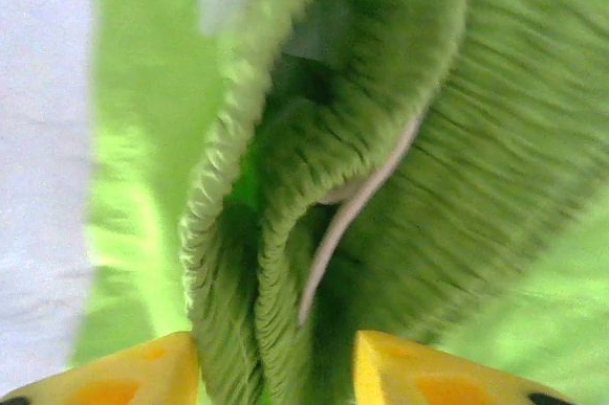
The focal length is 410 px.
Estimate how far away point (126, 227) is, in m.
0.21
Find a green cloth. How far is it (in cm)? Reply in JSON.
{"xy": [484, 40], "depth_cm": 17.1}
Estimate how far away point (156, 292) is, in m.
0.22
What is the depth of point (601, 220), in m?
0.20
